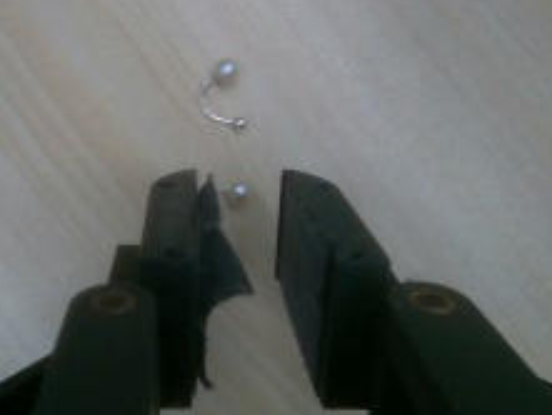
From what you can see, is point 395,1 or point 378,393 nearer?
point 378,393

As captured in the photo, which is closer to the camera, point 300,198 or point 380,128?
point 300,198

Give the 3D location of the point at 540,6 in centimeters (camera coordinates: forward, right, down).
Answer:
(13.5, 6.1, -4.7)

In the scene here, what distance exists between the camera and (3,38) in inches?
4.60

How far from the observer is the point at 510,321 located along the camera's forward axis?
13.9 cm

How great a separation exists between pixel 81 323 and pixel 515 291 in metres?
0.110

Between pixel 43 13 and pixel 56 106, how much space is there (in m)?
0.022

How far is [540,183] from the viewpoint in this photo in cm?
13.8

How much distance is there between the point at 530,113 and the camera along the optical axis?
5.37 inches

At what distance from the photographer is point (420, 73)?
0.433 feet

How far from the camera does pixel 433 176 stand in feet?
0.440

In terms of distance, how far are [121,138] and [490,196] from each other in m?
0.088

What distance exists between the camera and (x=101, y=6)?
0.392 feet

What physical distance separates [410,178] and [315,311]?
0.063 metres

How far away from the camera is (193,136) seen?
125 mm

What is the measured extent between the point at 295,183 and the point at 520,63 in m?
0.073

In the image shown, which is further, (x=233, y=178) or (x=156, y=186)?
(x=233, y=178)

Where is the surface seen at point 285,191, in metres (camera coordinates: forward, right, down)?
(0.097, 0.001, -0.003)

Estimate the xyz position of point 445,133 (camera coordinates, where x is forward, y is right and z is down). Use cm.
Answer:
(13.4, 3.9, -1.7)

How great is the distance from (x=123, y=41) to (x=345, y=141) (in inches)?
2.24

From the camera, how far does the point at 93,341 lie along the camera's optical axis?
60mm
